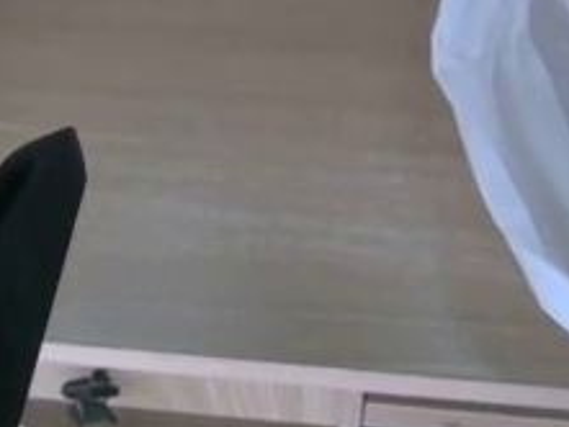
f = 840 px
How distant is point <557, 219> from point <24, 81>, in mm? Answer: About 321 mm
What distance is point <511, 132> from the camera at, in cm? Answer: About 45.6 cm
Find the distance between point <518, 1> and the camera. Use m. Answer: About 0.512 m
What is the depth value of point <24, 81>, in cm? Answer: About 52.5 cm
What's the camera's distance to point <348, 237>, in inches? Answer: About 18.2 in
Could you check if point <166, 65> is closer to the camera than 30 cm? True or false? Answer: False
